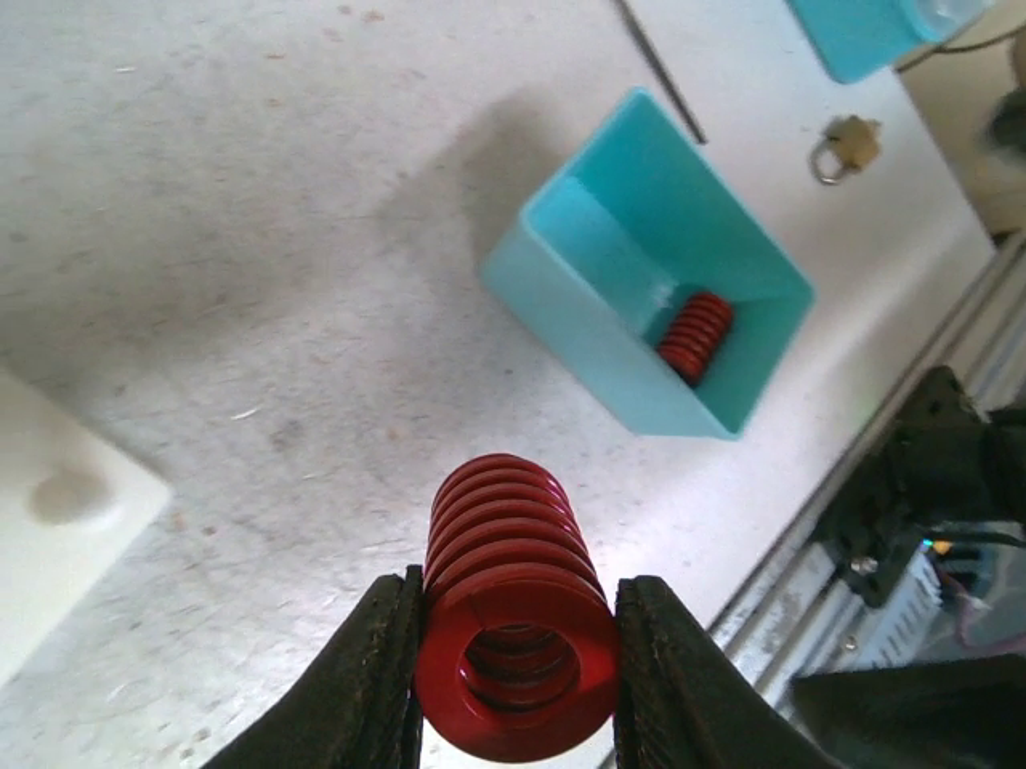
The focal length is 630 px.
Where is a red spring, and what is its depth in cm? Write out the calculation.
Position in the image: (693, 340)
Edges: (673, 322), (717, 348)
Apparent span = √((717 − 673)² + (348 − 322)²) = 51 px
Real span ≈ 2.8 cm
Distance from the camera = focal length × real span ÷ apparent span = 630 × 2.8 ÷ 51 = 34.6 cm
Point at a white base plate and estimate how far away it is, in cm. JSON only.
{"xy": [76, 500], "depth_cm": 22.1}
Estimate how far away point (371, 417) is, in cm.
28.6
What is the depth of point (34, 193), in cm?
24.2
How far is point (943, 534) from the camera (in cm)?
41.0
